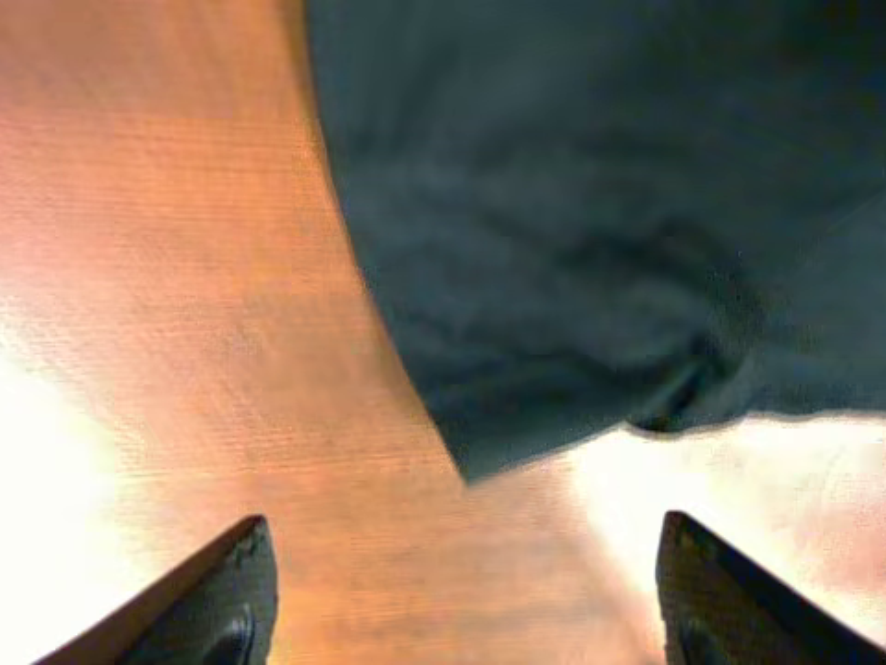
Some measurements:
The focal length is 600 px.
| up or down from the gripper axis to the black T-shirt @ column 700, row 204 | up |
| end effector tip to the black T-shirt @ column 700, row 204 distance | 154 millimeters |
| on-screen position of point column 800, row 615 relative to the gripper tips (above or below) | below |
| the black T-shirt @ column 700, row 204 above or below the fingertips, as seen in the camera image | above |
